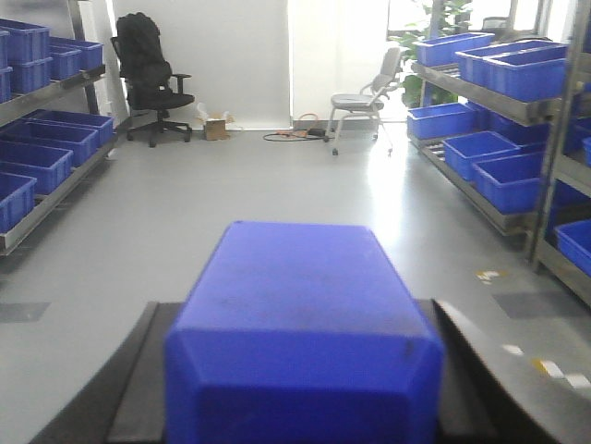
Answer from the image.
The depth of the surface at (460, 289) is one hundred ninety-nine centimetres.
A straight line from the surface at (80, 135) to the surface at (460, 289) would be two hundred fifty-eight centimetres long.
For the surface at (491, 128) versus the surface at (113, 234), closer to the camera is the surface at (113, 234).
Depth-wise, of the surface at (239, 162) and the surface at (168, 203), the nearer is the surface at (168, 203).
